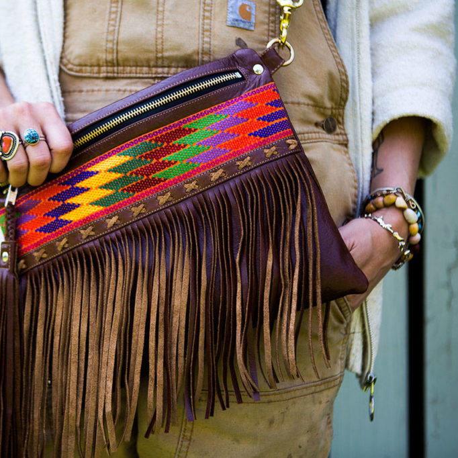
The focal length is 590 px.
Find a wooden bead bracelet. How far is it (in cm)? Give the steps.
Pixel: (408, 216)
Edge pixels: (382, 188), (416, 252)
Span in the image = sqrt((416 - 382)^2 + (252 - 188)^2) = 72 px
Physical span ≈ 6.4 cm
Distance from the camera = focal length * physical span / span in the image = 590 * 6.4 / 72 = 52.4 cm
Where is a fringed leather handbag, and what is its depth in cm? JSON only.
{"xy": [158, 264], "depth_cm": 44.7}
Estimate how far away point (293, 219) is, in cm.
45.8
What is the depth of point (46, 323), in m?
0.46
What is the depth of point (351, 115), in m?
0.55
